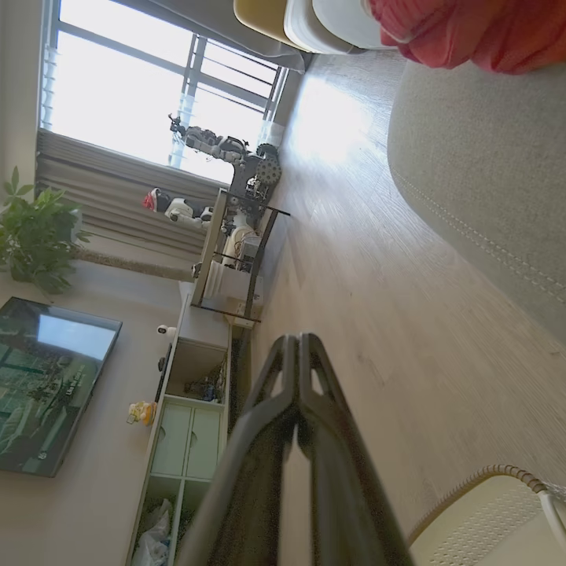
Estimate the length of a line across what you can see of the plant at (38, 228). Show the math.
Physical span: about 76.8 cm
Edge pixels: (13, 279), (57, 192)
Span in the image = sqrt((57 - 13)^2 + (279 - 192)^2) = 97 px
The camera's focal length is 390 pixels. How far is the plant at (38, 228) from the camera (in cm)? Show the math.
Distance from the camera = focal length * physical span / span in the image = 390 * 76.8 / 97 = 308.8 cm
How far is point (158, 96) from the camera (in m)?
3.75
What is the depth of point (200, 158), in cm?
388.0
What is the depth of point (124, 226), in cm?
386.1
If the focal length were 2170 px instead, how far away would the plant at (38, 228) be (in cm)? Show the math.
Distance from the camera = focal length * physical span / span in the image = 2170 * 76.8 / 97 = 1718.1 cm
